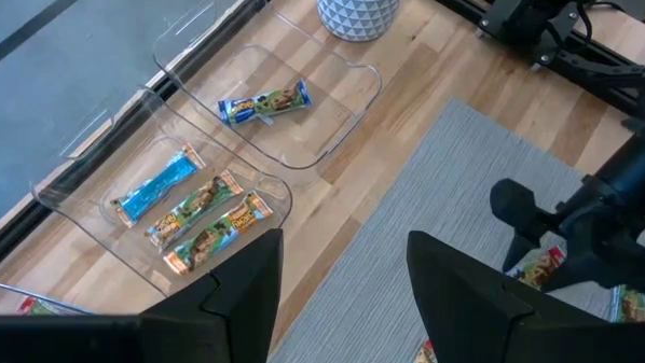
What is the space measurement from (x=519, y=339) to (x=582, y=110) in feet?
2.096

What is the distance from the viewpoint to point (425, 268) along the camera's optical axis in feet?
0.304

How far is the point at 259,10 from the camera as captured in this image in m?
0.579

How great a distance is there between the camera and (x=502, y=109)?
545 mm

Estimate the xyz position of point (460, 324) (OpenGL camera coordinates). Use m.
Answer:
(0.031, -0.032, -0.077)

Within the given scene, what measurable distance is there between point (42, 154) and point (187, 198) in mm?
1338

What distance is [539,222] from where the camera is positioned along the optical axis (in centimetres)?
38.2

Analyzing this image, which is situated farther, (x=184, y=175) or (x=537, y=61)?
(x=537, y=61)

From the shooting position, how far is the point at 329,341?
1.404ft

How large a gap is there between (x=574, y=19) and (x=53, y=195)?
2.682 feet

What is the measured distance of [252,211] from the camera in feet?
1.517

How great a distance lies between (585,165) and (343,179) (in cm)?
36.6

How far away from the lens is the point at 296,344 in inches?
16.75

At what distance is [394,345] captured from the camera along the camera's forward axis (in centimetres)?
43.0

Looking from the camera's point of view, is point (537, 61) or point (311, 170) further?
point (537, 61)

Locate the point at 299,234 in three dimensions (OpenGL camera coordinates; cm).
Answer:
(-3.1, -7.1, -46.8)

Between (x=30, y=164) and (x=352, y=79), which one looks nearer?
(x=352, y=79)
